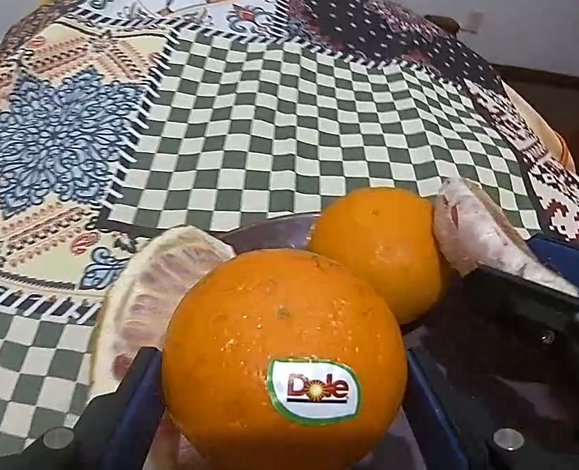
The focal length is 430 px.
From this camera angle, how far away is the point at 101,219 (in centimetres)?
21.8

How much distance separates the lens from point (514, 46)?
4.982 feet

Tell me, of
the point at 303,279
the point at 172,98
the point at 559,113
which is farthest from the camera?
the point at 559,113

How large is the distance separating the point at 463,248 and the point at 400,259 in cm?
2.5

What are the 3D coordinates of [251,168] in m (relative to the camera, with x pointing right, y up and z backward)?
(-0.022, 0.039, -0.248)

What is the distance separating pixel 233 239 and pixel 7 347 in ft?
0.401

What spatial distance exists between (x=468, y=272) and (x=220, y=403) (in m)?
0.100

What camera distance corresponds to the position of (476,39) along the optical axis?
1.461 meters

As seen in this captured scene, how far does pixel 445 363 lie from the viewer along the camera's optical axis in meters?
0.166

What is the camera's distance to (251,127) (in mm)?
269

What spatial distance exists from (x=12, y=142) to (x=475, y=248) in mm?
274

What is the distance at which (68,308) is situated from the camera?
0.178 meters

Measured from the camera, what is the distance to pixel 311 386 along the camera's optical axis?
0.280 ft

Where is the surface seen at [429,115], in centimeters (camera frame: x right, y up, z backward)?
(10.3, 8.8, -29.3)

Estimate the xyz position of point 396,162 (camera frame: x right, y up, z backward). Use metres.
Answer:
(0.067, 0.046, -0.260)

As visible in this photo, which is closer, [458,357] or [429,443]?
[429,443]

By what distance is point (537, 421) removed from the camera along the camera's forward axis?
136 millimetres

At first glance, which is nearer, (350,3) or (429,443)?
(429,443)

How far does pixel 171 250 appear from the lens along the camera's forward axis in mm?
173

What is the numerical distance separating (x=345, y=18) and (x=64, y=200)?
1.022 ft

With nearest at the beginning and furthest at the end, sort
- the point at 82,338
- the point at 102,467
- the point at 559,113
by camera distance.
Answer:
the point at 102,467, the point at 82,338, the point at 559,113

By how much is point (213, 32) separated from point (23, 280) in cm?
24.9

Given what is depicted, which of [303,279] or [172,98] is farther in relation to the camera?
[172,98]
